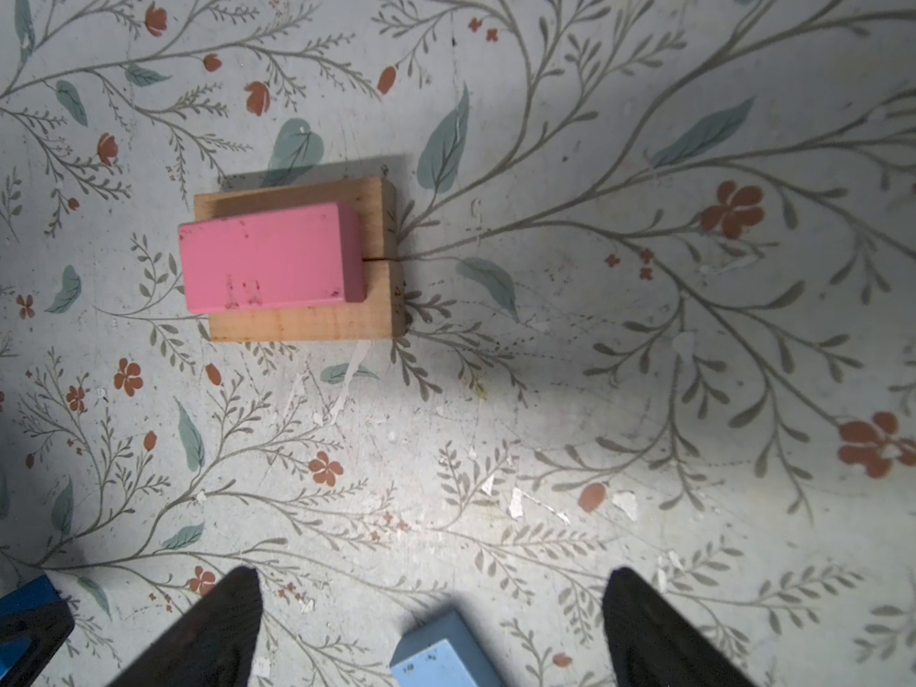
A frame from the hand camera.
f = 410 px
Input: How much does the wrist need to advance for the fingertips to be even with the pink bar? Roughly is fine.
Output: Approximately 7cm
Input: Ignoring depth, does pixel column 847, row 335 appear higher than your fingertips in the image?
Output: Yes
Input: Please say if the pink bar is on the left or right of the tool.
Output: Left
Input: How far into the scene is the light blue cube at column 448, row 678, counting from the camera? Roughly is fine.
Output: Approximately 15cm
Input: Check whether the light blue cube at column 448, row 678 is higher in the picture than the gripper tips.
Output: No
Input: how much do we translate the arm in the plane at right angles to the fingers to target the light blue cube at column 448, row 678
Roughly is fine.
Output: Right by 1cm, down by 8cm
